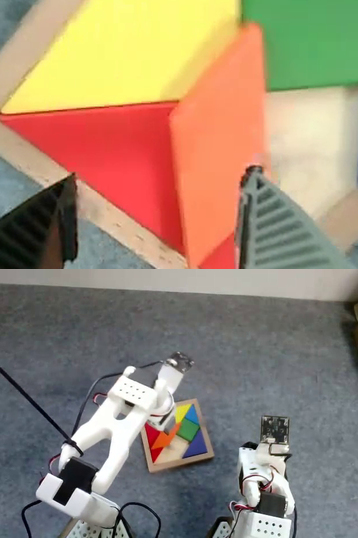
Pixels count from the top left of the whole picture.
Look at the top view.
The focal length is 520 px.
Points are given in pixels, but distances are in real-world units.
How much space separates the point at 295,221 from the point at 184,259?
0.228ft

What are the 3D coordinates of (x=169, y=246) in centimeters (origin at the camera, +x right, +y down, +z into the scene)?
(-0.3, 3.6, 16.9)

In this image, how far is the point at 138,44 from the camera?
5.54 inches

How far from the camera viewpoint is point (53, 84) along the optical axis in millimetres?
144

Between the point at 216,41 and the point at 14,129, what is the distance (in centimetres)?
6.2

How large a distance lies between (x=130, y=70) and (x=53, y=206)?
46 mm

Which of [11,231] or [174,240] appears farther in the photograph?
[174,240]

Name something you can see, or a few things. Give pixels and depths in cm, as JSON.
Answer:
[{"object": "yellow triangle", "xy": [138, 11], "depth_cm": 13.7}, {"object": "square wooden tray", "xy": [29, 52], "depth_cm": 14.0}, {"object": "orange parallelogram", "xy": [219, 133], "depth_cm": 14.9}, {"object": "red triangle", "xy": [97, 145], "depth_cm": 15.2}, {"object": "green square", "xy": [312, 11], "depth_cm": 14.1}]

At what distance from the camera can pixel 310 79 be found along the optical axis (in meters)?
0.148

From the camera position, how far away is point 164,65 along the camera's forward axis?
14.4cm

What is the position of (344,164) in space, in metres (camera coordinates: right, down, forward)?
(0.049, 0.009, 0.168)

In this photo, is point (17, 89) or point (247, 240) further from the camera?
point (17, 89)

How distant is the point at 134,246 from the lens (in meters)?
0.169

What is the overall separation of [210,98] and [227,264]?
0.061 meters

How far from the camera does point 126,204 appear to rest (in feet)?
0.527

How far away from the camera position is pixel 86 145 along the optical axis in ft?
0.496

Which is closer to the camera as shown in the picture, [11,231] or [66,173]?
[11,231]

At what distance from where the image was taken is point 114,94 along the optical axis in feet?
0.479
